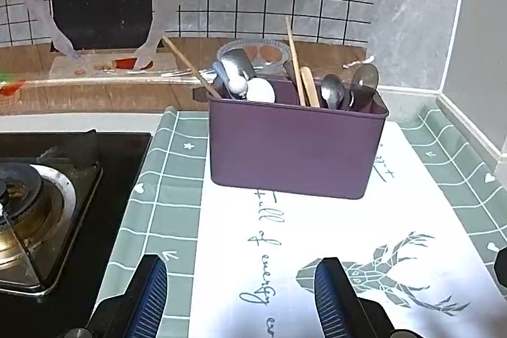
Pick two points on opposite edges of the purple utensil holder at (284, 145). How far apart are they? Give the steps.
Actual span ≈ 18.1 cm
Edge pixels: (209, 127), (377, 145)
Span in the image = sqrt((377 - 209)^2 + (145 - 127)^2) = 169 px
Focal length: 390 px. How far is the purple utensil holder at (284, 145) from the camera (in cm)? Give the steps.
Depth = focal length * actual span / span in the image = 390 * 18.1 / 169 = 41.8 cm
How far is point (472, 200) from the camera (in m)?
0.431
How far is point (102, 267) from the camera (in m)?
0.328
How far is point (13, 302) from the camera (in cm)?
28.2
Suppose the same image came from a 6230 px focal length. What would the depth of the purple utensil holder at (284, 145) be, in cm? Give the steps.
Depth = focal length * actual span / span in the image = 6230 * 18.1 / 169 = 667.2 cm
